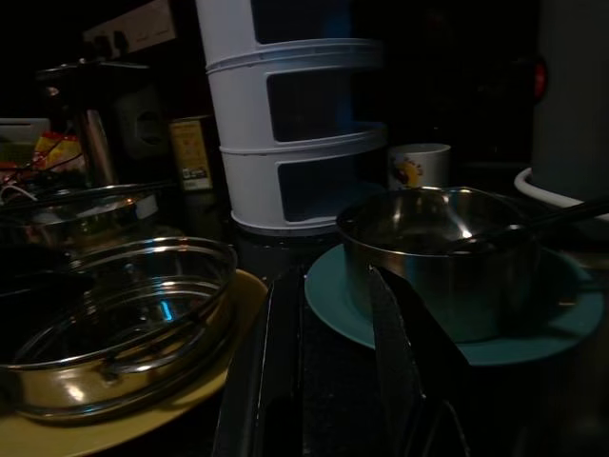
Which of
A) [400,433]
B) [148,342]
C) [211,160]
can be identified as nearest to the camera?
[400,433]

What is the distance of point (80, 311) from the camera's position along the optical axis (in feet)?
0.996

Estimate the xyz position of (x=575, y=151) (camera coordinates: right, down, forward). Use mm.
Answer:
(259, -67, 366)

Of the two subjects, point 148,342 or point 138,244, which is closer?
point 148,342

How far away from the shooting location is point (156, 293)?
1.069 feet

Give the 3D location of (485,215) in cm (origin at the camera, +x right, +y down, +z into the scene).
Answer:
(14.9, -0.5, 31.5)

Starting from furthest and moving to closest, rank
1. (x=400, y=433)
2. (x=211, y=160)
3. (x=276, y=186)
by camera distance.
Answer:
(x=211, y=160)
(x=276, y=186)
(x=400, y=433)

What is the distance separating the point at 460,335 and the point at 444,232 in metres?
0.110

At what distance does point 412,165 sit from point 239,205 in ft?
0.780

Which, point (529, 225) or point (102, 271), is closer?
point (529, 225)

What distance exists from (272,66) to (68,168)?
63.1 centimetres

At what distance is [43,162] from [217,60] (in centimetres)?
68.7

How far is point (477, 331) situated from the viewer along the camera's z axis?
0.243 meters

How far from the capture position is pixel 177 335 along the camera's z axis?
0.228 m

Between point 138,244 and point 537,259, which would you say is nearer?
point 537,259

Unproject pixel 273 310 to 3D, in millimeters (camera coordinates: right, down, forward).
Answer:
(-7, 19, 83)

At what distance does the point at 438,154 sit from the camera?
499mm

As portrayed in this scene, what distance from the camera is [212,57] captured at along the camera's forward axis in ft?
1.564

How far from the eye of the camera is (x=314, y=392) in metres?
0.236

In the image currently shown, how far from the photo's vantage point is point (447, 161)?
51.3 cm

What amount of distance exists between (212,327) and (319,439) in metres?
0.094

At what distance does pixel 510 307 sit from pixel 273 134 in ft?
1.007

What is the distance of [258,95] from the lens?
43.8 centimetres
